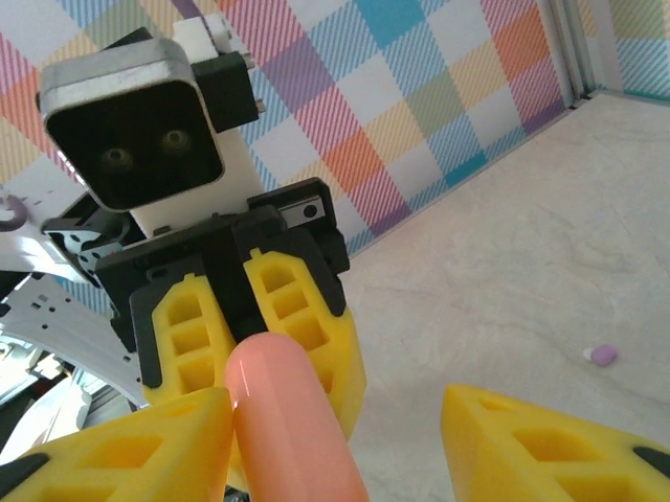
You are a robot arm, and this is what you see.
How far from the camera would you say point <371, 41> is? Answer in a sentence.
Point <371, 41> lies at roughly 64.9 centimetres from the camera.

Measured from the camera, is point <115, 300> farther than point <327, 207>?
no

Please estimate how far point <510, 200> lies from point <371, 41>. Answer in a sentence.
The distance of point <510, 200> from point <371, 41> is about 33.1 centimetres.

